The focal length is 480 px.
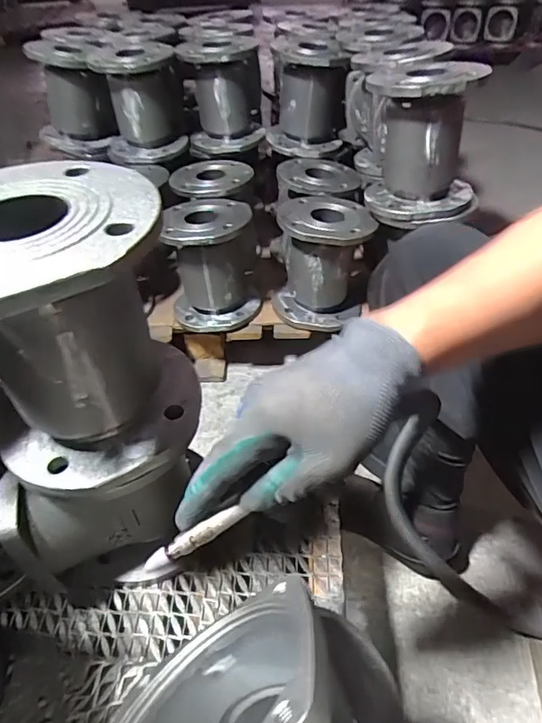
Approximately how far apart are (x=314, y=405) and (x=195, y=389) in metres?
0.199

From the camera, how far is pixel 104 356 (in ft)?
1.143

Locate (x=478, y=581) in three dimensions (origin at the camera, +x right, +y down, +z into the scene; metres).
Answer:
(0.319, 0.338, 0.730)

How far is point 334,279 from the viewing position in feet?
2.986

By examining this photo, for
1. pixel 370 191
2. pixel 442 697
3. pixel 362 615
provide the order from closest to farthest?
pixel 442 697
pixel 362 615
pixel 370 191

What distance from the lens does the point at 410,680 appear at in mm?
628

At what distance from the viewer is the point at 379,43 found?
90.8cm

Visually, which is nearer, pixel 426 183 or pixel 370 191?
pixel 426 183

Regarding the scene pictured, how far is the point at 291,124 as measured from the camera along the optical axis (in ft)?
3.370

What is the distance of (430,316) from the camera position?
29.5cm

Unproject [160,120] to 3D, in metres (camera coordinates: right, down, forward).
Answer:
(-0.237, -0.518, 1.021)

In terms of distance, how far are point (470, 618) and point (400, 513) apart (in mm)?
195

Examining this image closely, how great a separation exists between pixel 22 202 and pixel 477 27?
2.695 meters

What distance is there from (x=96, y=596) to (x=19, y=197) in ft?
1.386

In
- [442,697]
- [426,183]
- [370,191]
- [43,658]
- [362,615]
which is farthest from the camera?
[370,191]

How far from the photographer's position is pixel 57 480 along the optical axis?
0.387 meters

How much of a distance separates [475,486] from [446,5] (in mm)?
2287

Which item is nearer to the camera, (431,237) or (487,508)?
(431,237)

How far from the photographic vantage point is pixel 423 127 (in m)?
0.736

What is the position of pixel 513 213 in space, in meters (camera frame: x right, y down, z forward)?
(0.895, -0.547, 1.757)

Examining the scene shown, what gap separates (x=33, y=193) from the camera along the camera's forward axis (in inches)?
13.31

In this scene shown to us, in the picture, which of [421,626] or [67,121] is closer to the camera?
[421,626]

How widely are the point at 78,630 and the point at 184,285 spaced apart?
64.3cm
